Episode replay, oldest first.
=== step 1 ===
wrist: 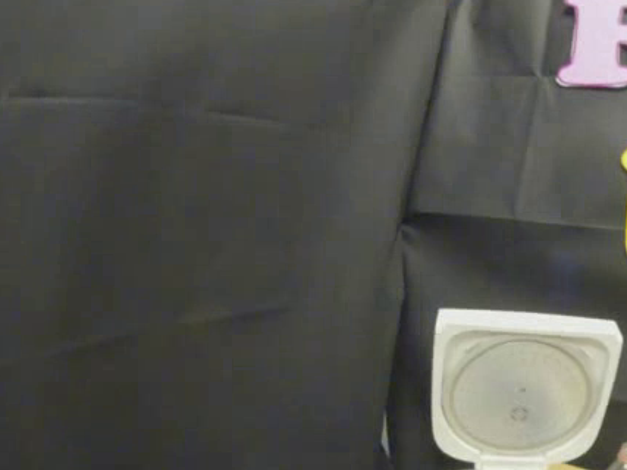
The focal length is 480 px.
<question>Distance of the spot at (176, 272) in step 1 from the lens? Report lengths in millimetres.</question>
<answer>870</answer>
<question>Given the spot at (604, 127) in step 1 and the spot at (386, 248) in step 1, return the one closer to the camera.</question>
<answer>spot at (604, 127) in step 1</answer>
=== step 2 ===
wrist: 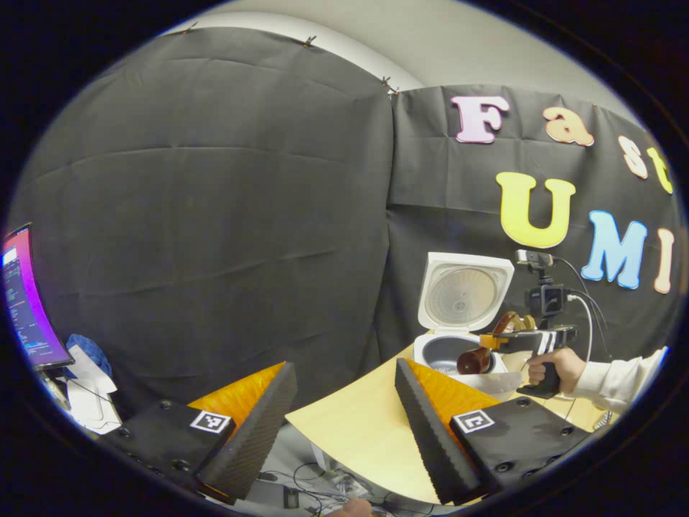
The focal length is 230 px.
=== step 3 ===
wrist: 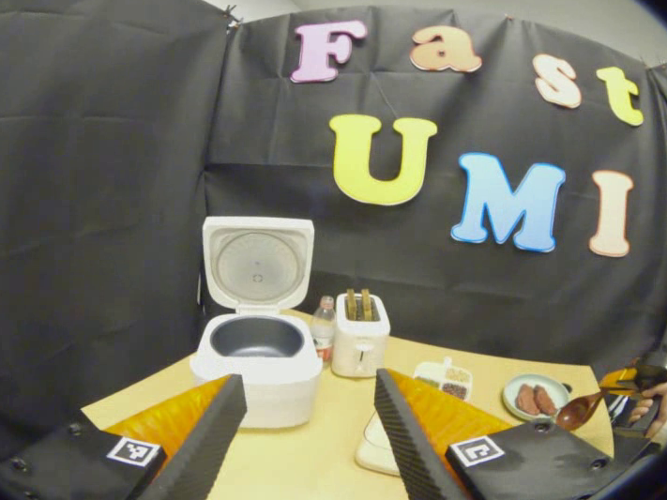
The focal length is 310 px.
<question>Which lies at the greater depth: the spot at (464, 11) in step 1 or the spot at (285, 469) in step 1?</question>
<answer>spot at (464, 11) in step 1</answer>
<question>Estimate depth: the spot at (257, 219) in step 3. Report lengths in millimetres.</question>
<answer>680</answer>
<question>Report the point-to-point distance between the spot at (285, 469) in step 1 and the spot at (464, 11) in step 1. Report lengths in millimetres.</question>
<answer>1552</answer>
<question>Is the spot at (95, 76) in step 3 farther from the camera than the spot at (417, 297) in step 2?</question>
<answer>no</answer>
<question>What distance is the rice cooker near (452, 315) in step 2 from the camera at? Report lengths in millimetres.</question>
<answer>618</answer>
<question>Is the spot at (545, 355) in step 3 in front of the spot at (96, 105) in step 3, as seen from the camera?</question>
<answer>no</answer>
